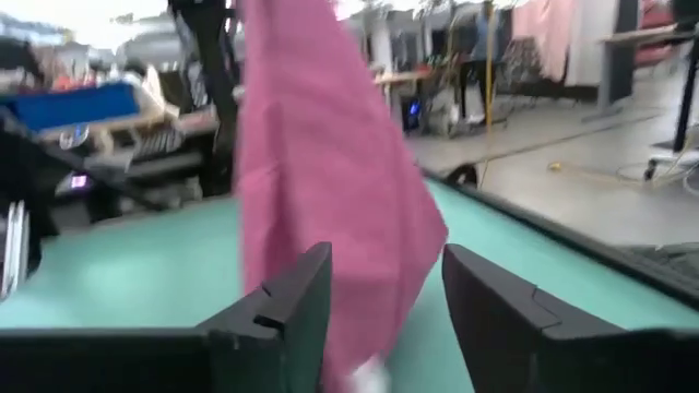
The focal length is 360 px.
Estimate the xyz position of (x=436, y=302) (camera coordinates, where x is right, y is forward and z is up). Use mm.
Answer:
(84, 353, -105)

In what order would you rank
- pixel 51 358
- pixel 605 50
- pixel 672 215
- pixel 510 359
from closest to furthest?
pixel 51 358 < pixel 510 359 < pixel 672 215 < pixel 605 50

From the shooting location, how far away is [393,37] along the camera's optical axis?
3896mm

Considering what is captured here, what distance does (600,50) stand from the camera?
383.7 centimetres

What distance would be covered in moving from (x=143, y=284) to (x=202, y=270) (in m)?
0.077

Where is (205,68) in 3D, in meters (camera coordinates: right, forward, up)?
(-0.264, 0.625, 0.233)

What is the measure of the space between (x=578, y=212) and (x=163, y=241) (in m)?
2.154

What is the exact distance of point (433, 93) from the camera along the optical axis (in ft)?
13.408

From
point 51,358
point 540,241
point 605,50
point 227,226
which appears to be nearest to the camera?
point 51,358

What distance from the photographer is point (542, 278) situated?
0.352 m

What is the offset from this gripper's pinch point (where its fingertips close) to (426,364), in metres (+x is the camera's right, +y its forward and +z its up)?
(0.049, 0.175, -0.116)

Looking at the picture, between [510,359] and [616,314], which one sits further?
[616,314]

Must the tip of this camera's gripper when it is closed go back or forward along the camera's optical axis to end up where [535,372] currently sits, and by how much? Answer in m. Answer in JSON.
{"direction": "back", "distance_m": 0.049}

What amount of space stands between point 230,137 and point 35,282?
37.9cm

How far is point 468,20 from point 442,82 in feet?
2.228

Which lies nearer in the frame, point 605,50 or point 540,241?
point 540,241

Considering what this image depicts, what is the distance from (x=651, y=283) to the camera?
0.320m

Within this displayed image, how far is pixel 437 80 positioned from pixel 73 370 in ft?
14.251

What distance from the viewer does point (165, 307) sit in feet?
1.375

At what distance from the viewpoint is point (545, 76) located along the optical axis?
13.562 ft

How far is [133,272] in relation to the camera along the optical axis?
0.499 metres

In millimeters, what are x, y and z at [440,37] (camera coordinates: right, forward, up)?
(963, 3856, 1772)

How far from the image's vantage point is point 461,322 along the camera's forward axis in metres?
0.089

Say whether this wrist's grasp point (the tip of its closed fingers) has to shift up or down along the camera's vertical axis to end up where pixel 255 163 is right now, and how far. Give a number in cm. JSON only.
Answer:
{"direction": "up", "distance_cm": 3.8}

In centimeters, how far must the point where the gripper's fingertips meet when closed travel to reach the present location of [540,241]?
37.1

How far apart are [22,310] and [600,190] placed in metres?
2.683

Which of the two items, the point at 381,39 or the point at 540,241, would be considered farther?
the point at 381,39
